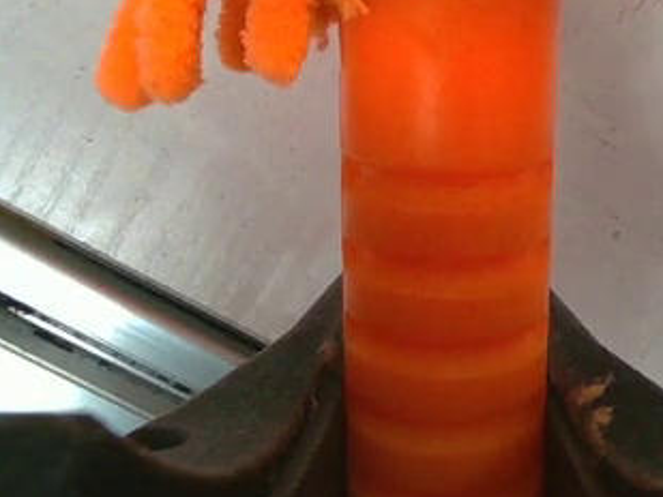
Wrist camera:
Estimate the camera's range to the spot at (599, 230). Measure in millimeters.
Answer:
173
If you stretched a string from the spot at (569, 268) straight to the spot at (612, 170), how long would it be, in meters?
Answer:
0.02
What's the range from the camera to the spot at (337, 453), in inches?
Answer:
4
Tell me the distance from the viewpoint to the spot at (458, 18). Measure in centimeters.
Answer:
8
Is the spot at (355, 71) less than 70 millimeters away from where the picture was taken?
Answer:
No.
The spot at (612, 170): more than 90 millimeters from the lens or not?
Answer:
Yes.
